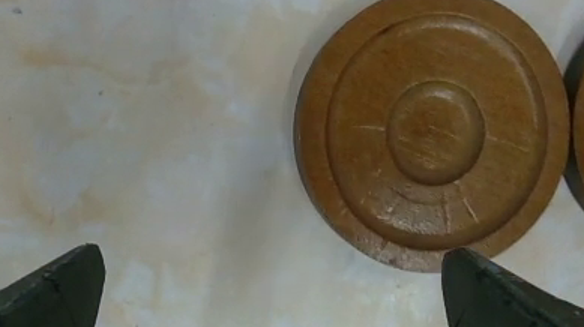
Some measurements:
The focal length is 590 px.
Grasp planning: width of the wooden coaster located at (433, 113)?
Roughly 10.8 centimeters.
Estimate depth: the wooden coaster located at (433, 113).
Roughly 22.8 centimeters.
